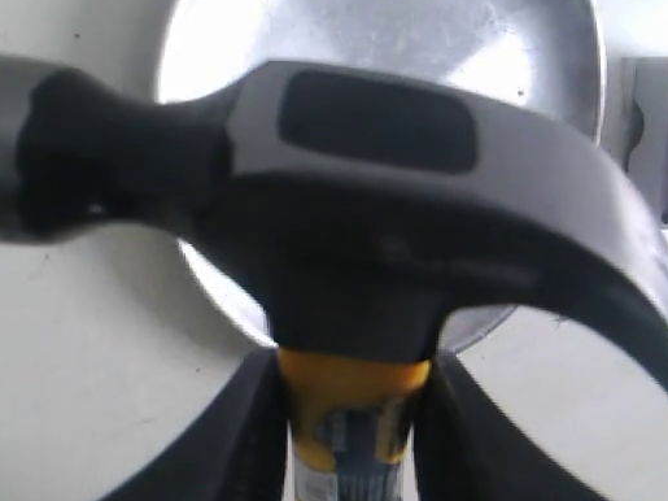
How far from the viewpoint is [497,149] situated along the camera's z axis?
0.243 ft

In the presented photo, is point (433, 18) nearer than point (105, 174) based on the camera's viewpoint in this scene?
No

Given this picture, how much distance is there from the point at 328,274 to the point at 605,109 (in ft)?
0.925

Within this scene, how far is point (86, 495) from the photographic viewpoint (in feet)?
0.765

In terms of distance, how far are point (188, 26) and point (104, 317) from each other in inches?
3.95

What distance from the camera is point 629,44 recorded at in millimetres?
310

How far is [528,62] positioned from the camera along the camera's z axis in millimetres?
273

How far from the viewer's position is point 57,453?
0.739 feet

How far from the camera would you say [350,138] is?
71 mm

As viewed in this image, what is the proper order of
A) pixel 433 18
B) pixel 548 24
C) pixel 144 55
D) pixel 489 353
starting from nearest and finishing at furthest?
pixel 144 55
pixel 433 18
pixel 548 24
pixel 489 353

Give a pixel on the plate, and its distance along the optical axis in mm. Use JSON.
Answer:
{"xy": [391, 7], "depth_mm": 237}

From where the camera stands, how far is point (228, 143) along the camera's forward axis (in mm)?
71

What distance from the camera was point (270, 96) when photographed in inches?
2.93

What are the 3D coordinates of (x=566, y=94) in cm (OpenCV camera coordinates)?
(10.4, -7.0, 28.2)

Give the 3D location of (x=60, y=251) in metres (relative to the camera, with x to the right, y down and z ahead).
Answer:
(-0.088, 0.000, 0.209)

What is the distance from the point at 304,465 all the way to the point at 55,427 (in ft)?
0.474

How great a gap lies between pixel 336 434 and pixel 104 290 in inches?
5.54

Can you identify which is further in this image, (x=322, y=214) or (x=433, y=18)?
(x=433, y=18)
